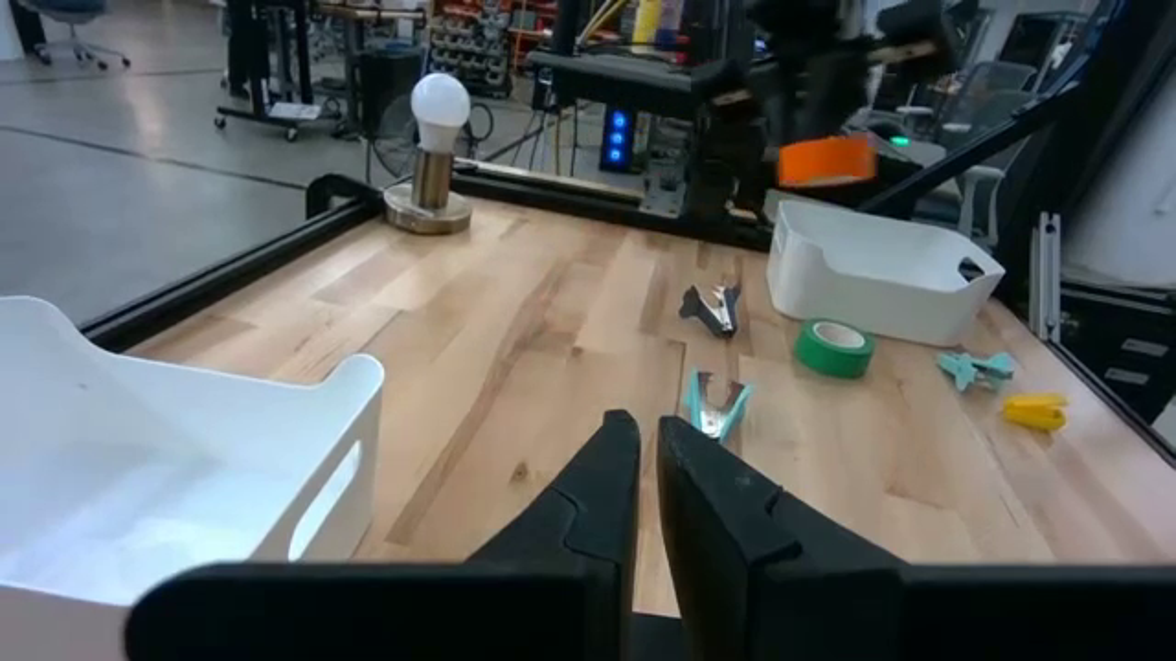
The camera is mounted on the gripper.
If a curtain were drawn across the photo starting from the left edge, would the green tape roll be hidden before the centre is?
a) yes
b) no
b) no
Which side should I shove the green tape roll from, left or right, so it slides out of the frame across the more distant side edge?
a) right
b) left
a) right
